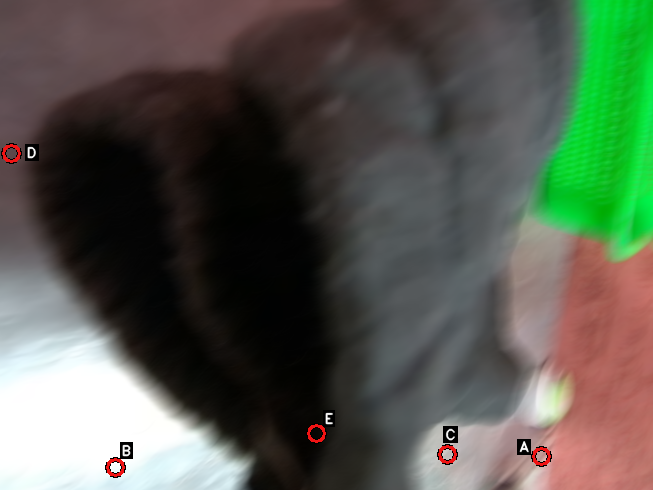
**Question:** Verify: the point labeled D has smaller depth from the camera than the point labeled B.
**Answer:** yes

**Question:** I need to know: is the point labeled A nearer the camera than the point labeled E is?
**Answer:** no

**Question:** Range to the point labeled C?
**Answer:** From where the picture was taken, the point labeled C is about 16.9 inches away.

